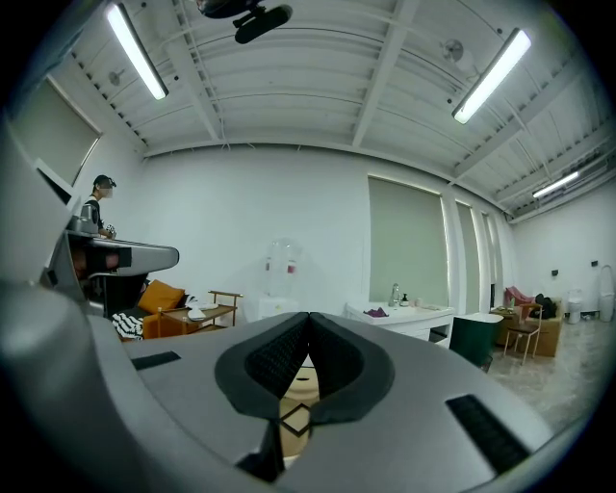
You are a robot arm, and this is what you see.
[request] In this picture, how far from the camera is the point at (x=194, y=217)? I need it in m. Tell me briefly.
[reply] Maybe 1.54 metres.
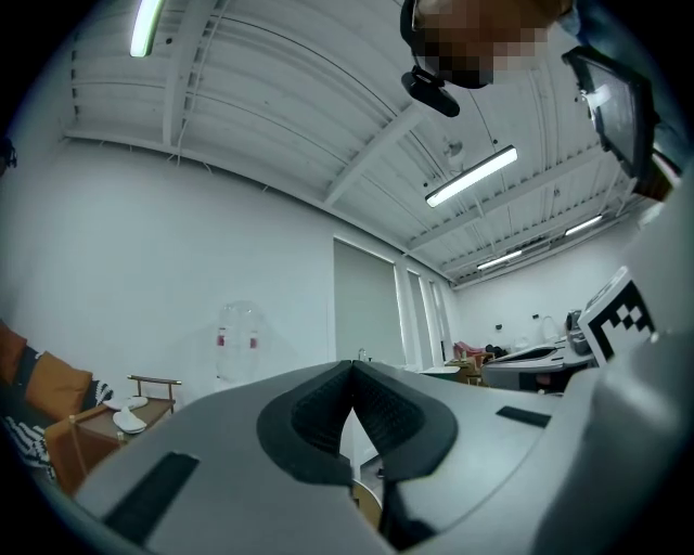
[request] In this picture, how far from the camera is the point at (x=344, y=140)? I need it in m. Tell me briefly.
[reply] Maybe 1.35 metres.
